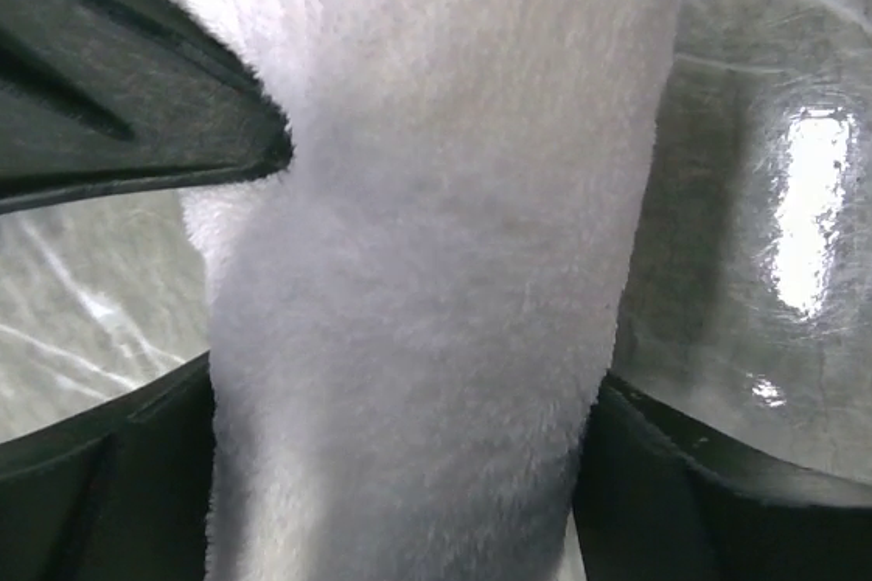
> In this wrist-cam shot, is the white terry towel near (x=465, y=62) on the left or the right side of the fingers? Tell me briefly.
It's right for the white terry towel.
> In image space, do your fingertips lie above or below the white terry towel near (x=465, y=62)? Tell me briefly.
The fingertips appear below the white terry towel near (x=465, y=62) in the frame.
